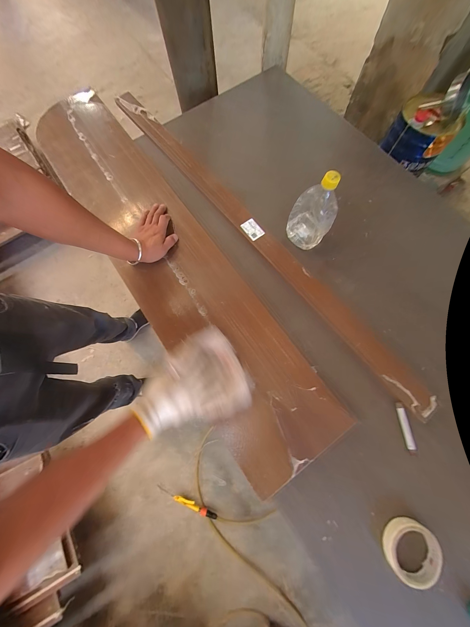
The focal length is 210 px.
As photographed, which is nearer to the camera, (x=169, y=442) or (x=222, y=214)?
(x=222, y=214)

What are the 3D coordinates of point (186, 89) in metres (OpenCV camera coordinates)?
(-0.167, -0.780, 0.737)

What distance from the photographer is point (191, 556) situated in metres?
0.899

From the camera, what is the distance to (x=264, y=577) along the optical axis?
884 millimetres

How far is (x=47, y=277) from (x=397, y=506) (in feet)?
5.651

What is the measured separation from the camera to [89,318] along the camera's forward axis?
0.747 metres

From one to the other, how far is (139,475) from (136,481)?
0.024m

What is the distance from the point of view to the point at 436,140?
0.948 metres

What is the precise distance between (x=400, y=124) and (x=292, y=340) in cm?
125.2

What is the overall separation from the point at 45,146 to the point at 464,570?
140.9 centimetres

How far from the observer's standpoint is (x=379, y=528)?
1.340 ft

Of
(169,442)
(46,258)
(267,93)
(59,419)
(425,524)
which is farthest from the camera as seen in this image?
(46,258)

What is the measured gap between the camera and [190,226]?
0.581m

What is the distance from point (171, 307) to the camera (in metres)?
0.518

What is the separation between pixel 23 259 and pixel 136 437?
1221 mm

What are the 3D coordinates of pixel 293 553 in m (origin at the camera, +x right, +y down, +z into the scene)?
(0.244, 0.999, 0.881)

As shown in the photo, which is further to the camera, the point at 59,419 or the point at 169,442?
the point at 169,442

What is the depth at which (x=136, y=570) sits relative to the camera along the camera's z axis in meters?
0.884

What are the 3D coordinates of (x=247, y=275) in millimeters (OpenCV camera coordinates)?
(31, -95, 537)

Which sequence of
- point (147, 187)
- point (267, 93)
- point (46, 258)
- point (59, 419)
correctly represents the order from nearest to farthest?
point (59, 419) < point (147, 187) < point (267, 93) < point (46, 258)

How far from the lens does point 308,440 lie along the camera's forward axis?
437 mm

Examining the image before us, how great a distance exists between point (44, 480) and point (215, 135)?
1.058 m

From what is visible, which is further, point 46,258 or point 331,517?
point 46,258
